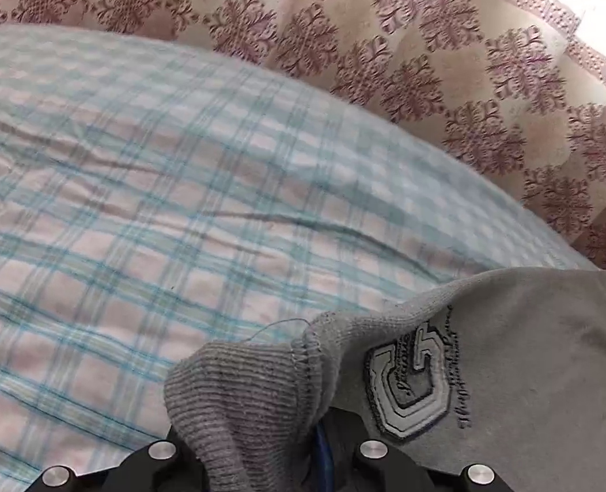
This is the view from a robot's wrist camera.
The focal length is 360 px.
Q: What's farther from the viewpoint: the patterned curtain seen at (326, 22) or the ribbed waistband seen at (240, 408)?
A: patterned curtain
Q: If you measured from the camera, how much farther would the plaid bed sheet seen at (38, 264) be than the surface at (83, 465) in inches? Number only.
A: 1.8
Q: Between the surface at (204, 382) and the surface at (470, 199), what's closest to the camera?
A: surface at (204, 382)
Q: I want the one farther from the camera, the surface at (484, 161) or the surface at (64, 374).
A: surface at (484, 161)
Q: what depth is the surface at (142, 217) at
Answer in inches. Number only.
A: 7.6
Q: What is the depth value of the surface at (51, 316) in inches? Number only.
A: 5.3
